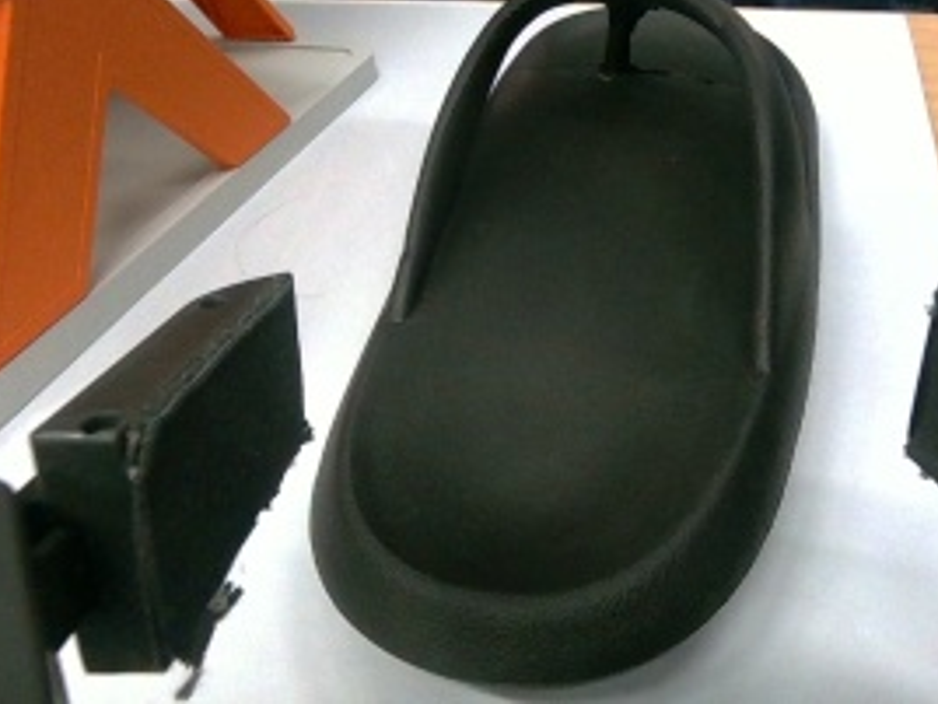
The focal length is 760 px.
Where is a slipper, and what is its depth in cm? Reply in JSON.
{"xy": [554, 464], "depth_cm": 14.4}
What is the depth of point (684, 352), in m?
0.164
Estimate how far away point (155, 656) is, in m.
0.069
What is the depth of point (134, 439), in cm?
6.5
